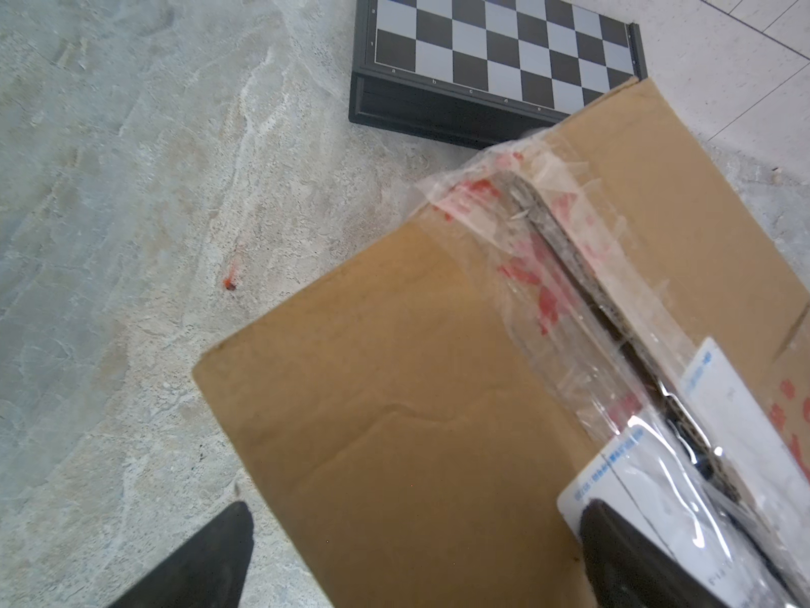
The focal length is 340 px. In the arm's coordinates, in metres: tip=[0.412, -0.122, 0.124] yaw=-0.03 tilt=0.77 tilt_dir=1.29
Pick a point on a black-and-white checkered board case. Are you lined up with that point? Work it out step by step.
Black-and-white checkered board case: pixel (520, 58)
Spot straight below the gripper: (363, 471)
Error right in the image ~ 0.105 m
Error up in the image ~ 0.279 m
Image right, in the arm's axes = (cos(yaw), sin(yaw)) = (cos(-0.03), sin(-0.03)) = (1.000, -0.030)
Image up, in the arm's axes = (-sin(yaw), cos(yaw)) = (0.030, 1.000)
Move = error right * image right + error up * image up = 0.105 * (1.000, -0.030) + 0.279 * (0.030, 1.000) = (0.113, 0.276) m
Goal = tip + move = (0.412, -0.122) + (0.113, 0.276) = (0.525, 0.154) m
Length of the move = sqrt(0.113**2 + 0.276**2) = 0.298 m
Lined up (within 0.02 m)? 0.298 >= 0.02, so no
